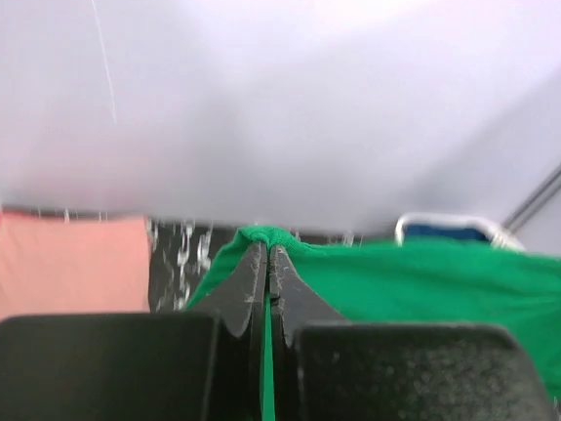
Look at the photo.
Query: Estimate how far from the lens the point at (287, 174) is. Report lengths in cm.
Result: Around 75.8 centimeters.
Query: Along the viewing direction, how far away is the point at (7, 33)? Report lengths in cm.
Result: It's about 49.1 centimeters away.
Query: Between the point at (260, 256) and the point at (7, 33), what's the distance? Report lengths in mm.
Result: The distance is about 565 millimeters.
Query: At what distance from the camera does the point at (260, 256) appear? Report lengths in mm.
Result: That's 129 millimeters.
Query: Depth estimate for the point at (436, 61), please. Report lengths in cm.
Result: It's roughly 62.7 centimeters from the lens.
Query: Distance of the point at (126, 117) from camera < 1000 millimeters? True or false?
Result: true
